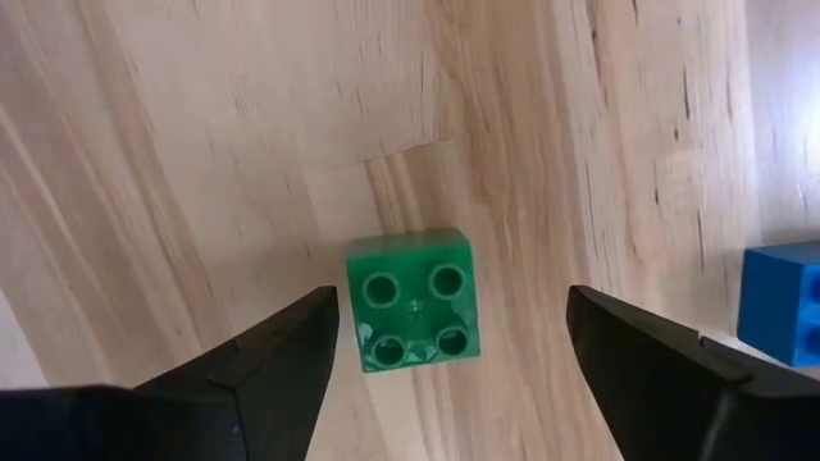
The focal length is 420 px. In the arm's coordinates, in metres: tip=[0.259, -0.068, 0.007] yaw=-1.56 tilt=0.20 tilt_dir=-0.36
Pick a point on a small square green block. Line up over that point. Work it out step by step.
Small square green block: pixel (413, 301)
Going straight down, the gripper lands at: (458, 299)
Error right in the image ≈ -0.012 m
Error up in the image ≈ -0.001 m
Image right, in the arm's axes = (cos(yaw), sin(yaw)) = (cos(-1.56), sin(-1.56)) = (0.011, -1.000)
Image up, in the arm's axes = (-sin(yaw), cos(yaw)) = (1.000, 0.011)
Move = error right × image right + error up × image up = -0.012 × (0.011, -1.000) + (-0.001) × (1.000, 0.011) = (-0.001, 0.012) m
Target = tip + move = (0.259, -0.068) + (-0.001, 0.012) = (0.258, -0.056) m
Distance to move = √((-0.001)² + 0.012²) = 0.012 m
Lined up already (within 0.02 m)? 0.012 < 0.02, so yes
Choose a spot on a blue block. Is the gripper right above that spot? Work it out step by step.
Blue block: pixel (783, 301)
Going straight down, the gripper lands at: (458, 299)
Error right in the image ≈ 0.102 m
Error up in the image ≈ -0.005 m
Image right, in the arm's axes = (cos(yaw), sin(yaw)) = (cos(-1.56), sin(-1.56)) = (0.011, -1.000)
Image up, in the arm's axes = (-sin(yaw), cos(yaw)) = (1.000, 0.011)
Move = error right × image right + error up × image up = 0.102 × (0.011, -1.000) + (-0.005) × (1.000, 0.011) = (-0.004, -0.102) m
Target = tip + move = (0.259, -0.068) + (-0.004, -0.102) = (0.255, -0.170) m
Distance to move = √((-0.004)² + (-0.102)²) = 0.102 m
Lined up (within 0.02 m)? 0.102 ≥ 0.02, so no
